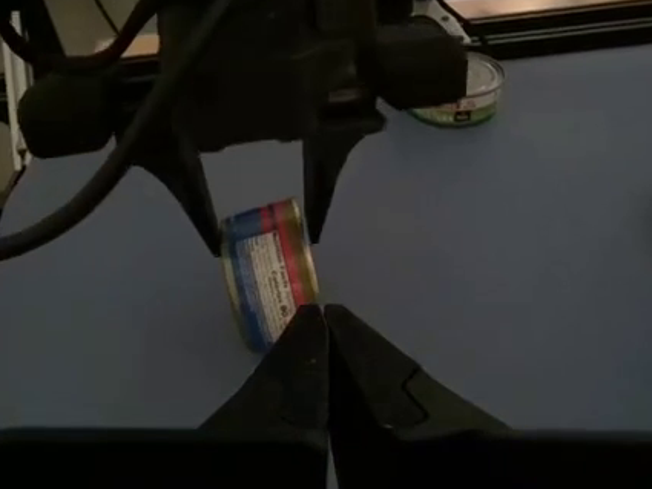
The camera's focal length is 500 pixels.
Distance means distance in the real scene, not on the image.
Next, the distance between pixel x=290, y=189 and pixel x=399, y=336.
160 mm
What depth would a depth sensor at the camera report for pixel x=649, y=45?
557 mm
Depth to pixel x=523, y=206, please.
386 mm
